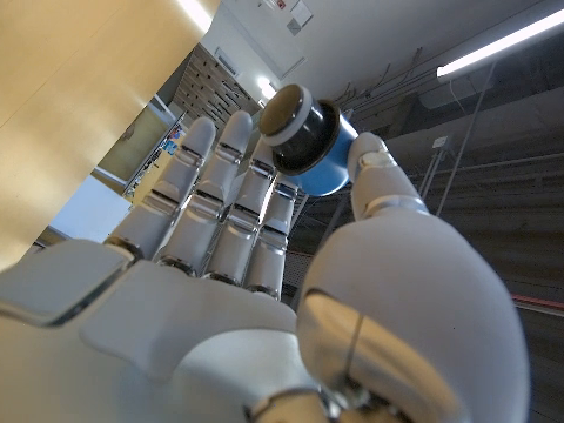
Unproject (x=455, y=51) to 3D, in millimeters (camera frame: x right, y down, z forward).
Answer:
(2091, -1802, 3397)

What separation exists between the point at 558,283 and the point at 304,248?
251.5cm

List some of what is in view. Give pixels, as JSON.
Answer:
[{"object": "blue bottle cap", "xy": [309, 143]}]

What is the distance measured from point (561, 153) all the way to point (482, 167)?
50.8 cm

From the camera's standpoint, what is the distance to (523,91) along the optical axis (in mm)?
3304

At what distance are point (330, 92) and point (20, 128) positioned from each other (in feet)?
15.06

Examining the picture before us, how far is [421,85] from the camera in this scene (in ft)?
11.84

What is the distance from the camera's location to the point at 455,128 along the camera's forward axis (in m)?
2.56

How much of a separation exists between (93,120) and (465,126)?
287.3 cm

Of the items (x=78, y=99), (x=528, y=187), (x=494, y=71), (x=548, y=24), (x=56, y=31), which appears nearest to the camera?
(x=56, y=31)

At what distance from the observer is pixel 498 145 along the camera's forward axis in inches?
101.29

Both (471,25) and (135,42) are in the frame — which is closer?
(135,42)

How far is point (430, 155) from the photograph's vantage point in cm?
274.1

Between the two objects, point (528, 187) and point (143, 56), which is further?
point (528, 187)

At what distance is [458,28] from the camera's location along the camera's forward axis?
3.29 metres

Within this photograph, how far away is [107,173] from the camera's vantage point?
10.515ft

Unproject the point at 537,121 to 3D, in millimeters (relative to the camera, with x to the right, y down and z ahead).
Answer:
(2116, -689, 2369)

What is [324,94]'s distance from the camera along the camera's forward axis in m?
4.58
